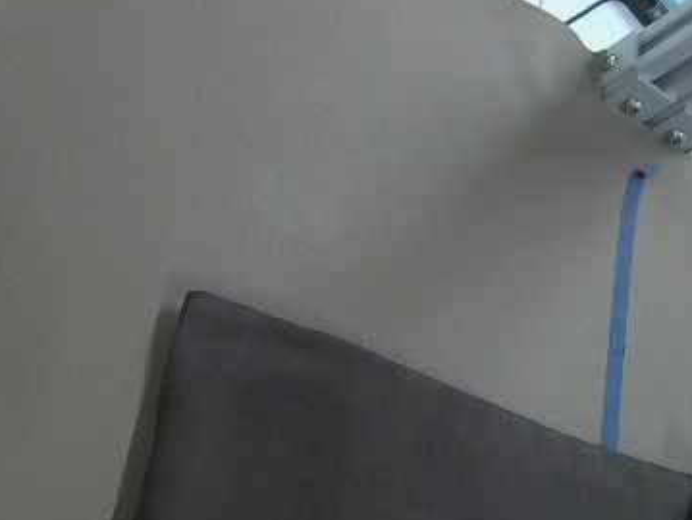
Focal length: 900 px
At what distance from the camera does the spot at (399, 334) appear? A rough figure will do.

Estimated at 36 cm.

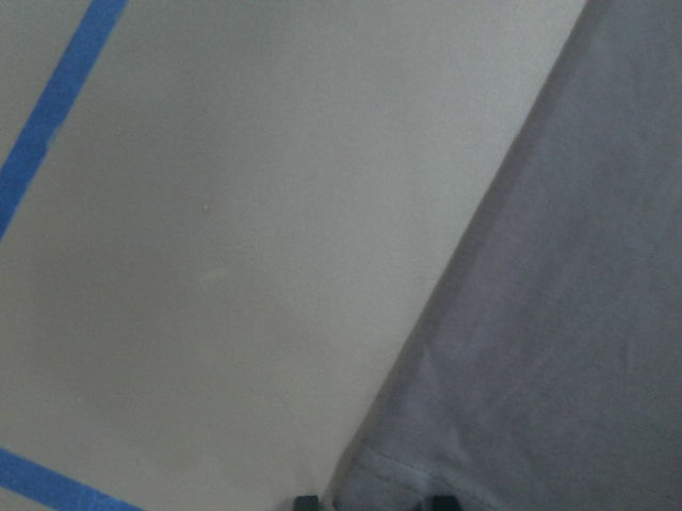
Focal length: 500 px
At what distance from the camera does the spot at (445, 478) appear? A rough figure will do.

Estimated at 16 cm.

